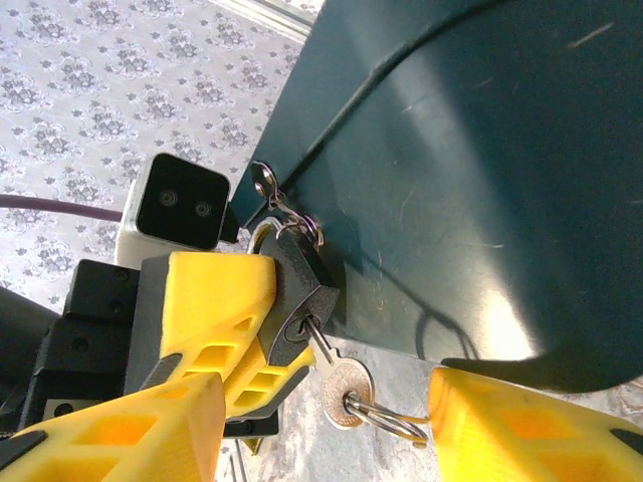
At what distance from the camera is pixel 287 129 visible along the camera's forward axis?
4.13 inches

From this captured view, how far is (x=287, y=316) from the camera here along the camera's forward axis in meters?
0.109

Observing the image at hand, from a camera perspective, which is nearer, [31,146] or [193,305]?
[193,305]

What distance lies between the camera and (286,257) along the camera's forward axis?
0.382 ft

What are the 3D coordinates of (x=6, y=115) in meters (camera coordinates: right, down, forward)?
(-0.485, -0.192, 0.595)

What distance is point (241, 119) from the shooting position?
699mm

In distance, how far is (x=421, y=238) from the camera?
0.248ft

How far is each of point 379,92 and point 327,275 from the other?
5.4cm

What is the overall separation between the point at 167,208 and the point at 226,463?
24.23 inches

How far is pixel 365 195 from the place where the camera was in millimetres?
87

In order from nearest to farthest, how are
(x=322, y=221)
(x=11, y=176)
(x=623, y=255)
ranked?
(x=623, y=255), (x=322, y=221), (x=11, y=176)

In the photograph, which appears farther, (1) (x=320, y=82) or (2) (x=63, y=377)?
(2) (x=63, y=377)

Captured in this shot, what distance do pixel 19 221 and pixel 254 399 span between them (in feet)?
2.074

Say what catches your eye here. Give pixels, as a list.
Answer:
- key [340,380]

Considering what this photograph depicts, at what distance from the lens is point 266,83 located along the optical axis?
2.346ft

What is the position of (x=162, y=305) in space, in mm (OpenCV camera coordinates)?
(-49, 19, 118)

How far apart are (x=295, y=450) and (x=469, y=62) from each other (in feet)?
1.376

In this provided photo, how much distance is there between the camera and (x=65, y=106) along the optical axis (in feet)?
2.030
